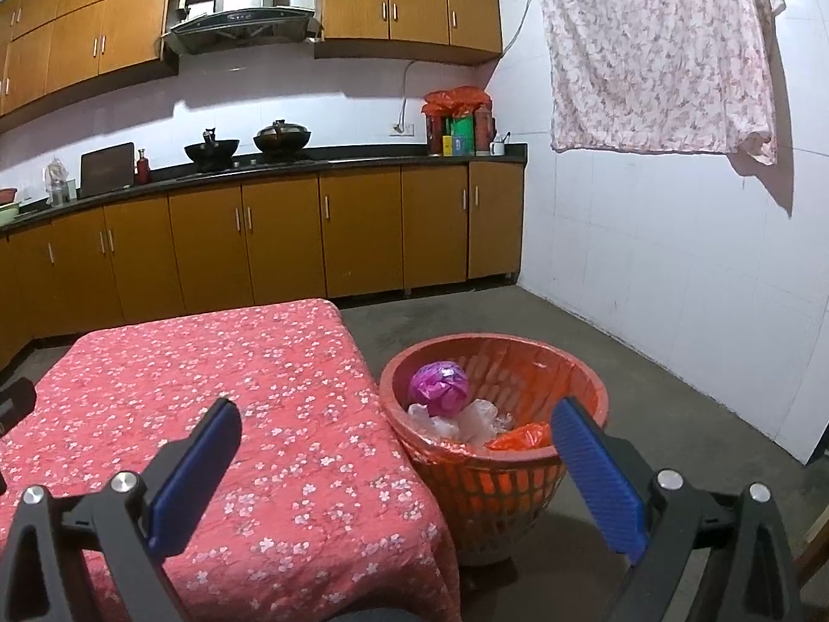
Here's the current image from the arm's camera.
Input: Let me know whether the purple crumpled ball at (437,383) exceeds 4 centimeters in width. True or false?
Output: True
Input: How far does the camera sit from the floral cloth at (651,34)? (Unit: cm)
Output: Estimated at 95.0 centimeters.
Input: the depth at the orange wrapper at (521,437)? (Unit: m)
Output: Maybe 0.421 meters.
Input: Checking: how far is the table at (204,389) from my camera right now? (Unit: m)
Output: 0.424 meters, roughly.
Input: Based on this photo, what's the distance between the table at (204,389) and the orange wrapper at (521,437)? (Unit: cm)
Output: Close to 39.9 centimeters.
